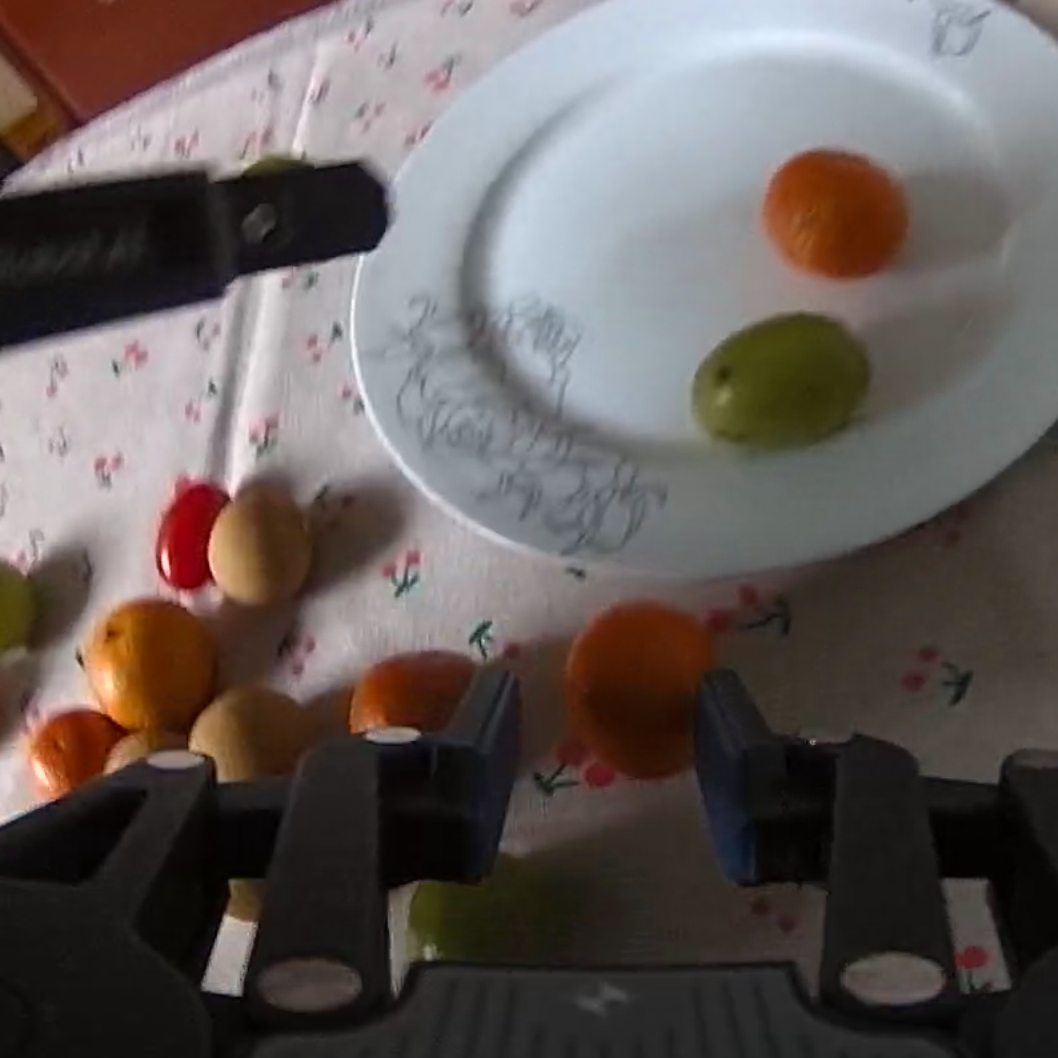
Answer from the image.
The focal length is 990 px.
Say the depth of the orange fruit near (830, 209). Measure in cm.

Close to 21.0cm.

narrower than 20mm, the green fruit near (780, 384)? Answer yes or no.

No.

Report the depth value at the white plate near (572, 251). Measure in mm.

That's 262mm.

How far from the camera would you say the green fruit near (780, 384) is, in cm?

The camera is 19.5cm from the green fruit near (780, 384).

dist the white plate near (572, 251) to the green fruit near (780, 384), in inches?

They're about 3.5in apart.

